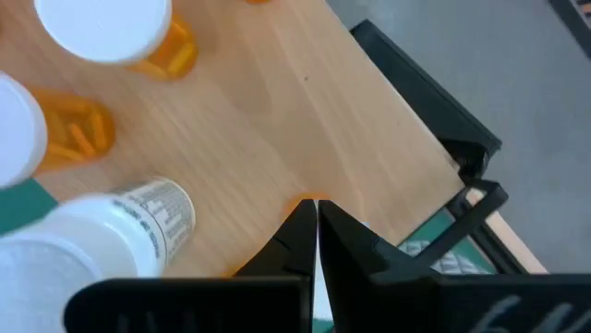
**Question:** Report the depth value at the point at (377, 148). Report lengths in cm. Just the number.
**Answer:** 18.7

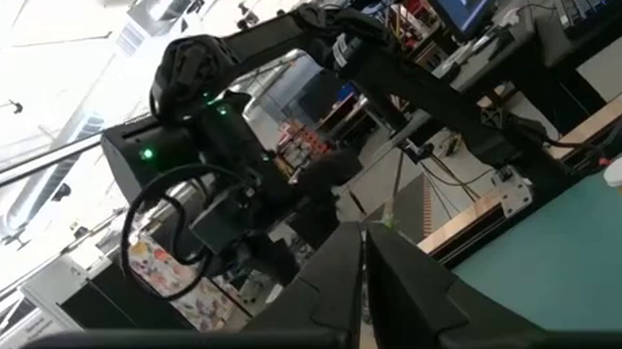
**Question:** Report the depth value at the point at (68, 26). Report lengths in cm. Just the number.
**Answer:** 324.2

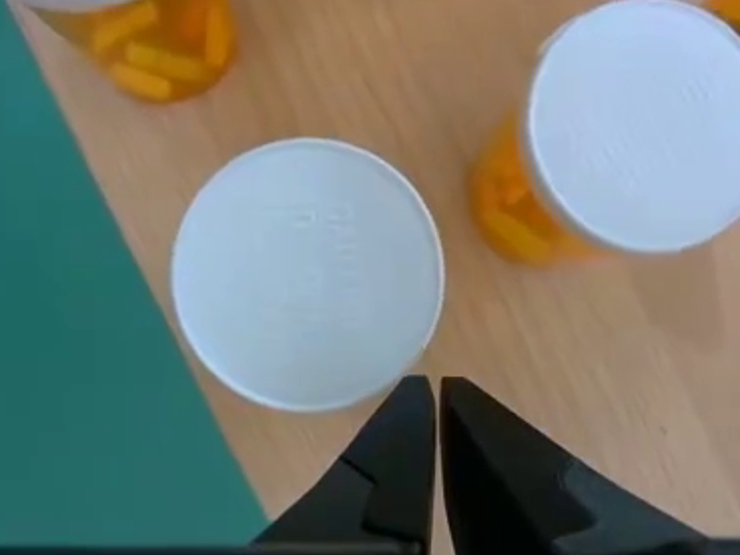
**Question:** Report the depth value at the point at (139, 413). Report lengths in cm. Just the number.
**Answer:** 17.2

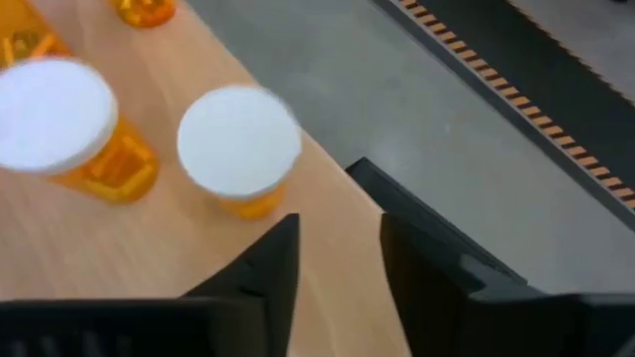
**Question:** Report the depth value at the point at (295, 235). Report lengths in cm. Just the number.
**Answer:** 9.0

